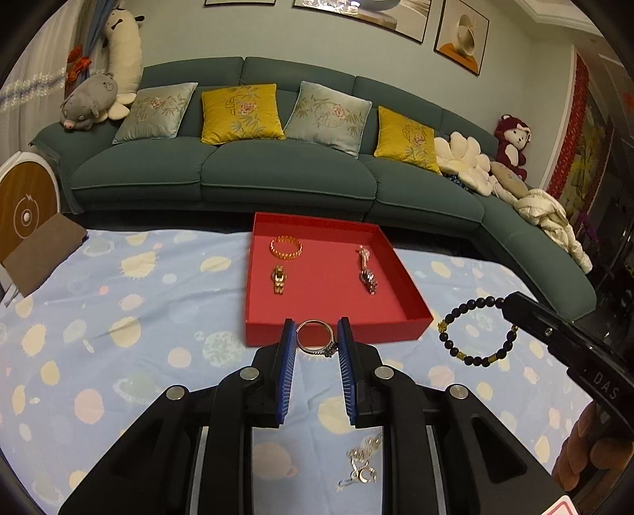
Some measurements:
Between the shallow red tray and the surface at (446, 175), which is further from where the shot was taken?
The surface at (446, 175)
